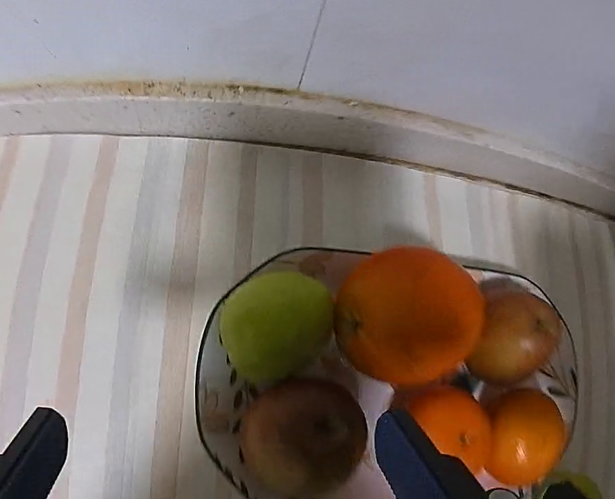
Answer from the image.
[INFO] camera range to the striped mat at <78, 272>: 0.233m
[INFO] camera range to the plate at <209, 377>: 0.209m
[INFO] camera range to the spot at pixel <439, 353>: 0.196m
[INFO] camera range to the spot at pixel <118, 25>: 0.195m
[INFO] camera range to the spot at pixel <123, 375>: 0.220m
